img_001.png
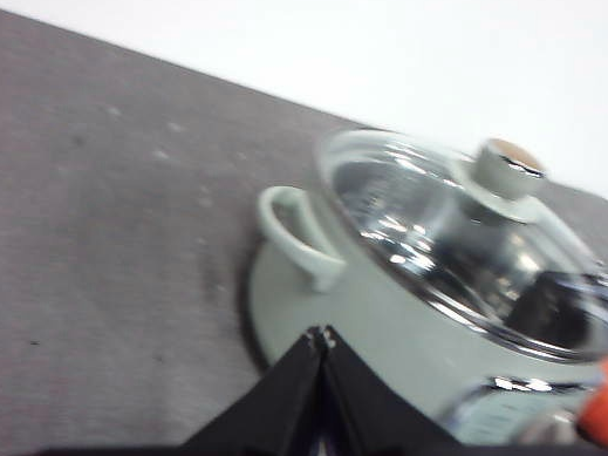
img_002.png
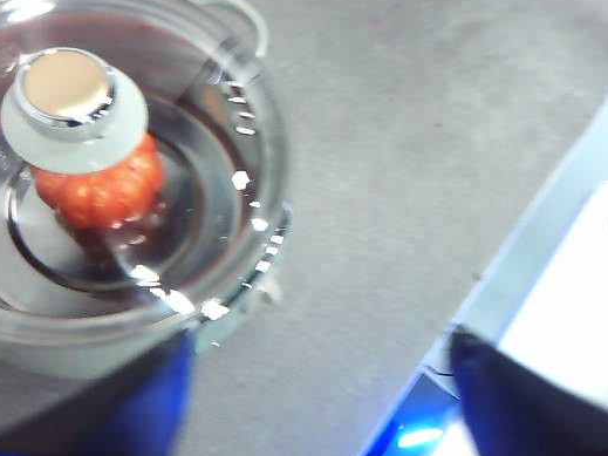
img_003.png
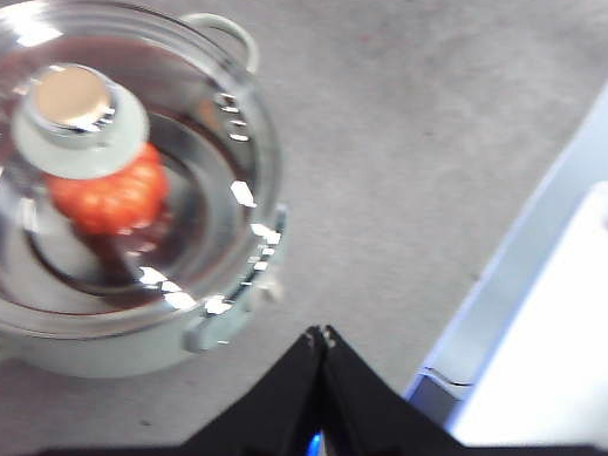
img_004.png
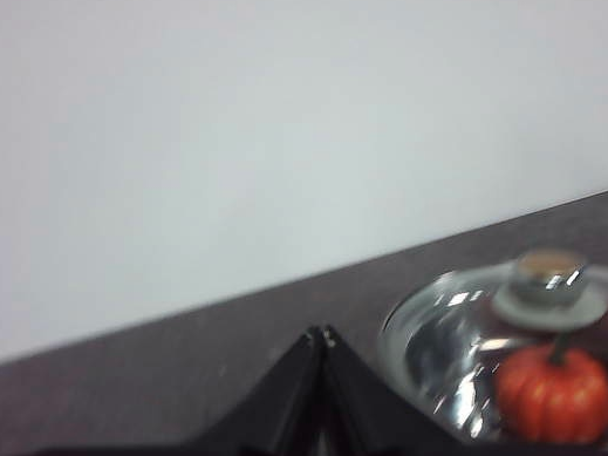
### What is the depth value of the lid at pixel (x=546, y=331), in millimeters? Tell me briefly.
It's roughly 341 mm from the lens.

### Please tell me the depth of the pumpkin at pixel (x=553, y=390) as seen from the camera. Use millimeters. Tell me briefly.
Its depth is about 373 mm.

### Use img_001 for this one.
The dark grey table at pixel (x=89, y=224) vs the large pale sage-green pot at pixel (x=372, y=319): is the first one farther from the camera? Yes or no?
yes

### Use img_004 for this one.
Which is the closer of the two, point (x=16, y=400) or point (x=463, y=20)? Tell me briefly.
Point (x=16, y=400), I think.

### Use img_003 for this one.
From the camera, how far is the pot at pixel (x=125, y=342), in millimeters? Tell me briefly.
About 318 mm.

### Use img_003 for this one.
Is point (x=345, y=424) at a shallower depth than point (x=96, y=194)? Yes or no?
yes

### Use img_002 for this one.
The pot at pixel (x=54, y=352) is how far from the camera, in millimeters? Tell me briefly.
It's about 290 mm away.

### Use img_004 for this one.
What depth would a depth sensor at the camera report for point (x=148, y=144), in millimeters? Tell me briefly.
Depth: 763 mm.

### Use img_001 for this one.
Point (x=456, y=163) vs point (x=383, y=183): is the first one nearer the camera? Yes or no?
yes

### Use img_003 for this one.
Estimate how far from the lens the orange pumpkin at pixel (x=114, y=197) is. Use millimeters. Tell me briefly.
Estimated at 380 mm.

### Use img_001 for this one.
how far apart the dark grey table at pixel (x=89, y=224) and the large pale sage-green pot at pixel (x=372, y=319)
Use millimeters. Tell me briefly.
roughly 253 mm

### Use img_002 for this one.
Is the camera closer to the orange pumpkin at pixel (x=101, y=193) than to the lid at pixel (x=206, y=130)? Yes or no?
yes

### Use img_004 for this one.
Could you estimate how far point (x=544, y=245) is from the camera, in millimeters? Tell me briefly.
I'd say 861 mm.

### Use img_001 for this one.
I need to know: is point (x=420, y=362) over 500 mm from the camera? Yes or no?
no

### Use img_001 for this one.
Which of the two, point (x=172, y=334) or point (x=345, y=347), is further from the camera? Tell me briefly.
Point (x=172, y=334) is farther.

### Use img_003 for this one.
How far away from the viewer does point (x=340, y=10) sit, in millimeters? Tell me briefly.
I'd say 621 mm.

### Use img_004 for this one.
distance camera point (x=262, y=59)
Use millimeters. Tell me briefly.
About 773 mm from the camera.

